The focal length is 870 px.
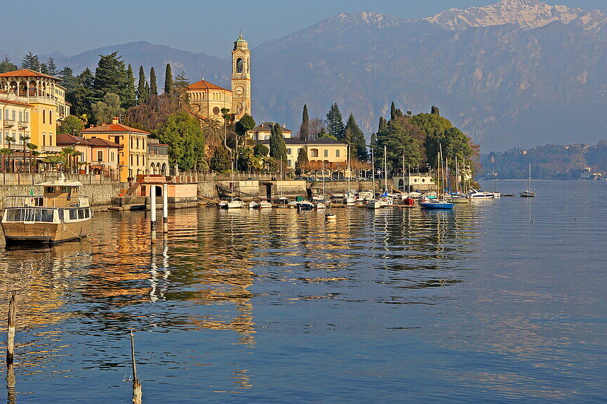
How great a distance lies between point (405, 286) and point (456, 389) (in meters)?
23.1

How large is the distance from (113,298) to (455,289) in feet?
64.2

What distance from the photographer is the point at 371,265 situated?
208ft

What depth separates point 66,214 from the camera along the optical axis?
74355 mm

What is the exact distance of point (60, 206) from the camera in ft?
260

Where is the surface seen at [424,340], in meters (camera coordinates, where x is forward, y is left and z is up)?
(36.59, -5.11, -5.85)

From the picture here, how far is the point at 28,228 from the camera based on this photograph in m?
70.5

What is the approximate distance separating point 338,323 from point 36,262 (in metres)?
30.0

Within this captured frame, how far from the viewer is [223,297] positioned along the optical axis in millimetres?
47475

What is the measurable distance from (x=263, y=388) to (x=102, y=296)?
20342mm

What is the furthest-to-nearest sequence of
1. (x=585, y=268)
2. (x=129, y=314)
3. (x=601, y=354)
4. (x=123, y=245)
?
(x=123, y=245), (x=585, y=268), (x=129, y=314), (x=601, y=354)

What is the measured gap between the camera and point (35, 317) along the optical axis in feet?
135

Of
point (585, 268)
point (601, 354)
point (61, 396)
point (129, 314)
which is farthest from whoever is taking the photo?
point (585, 268)

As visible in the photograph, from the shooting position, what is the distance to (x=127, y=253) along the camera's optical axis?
227 feet

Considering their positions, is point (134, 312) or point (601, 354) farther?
point (134, 312)

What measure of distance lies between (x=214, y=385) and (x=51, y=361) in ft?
22.6

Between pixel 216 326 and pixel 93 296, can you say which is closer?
pixel 216 326

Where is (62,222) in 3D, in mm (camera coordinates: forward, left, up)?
(72923, 20216, -1728)

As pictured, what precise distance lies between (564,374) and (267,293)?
21292mm

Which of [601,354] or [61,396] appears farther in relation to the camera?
[601,354]

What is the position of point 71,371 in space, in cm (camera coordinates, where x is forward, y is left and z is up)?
(3100, 828, -606)

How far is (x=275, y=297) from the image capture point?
47931 mm

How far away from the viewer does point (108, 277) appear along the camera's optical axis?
5491 cm
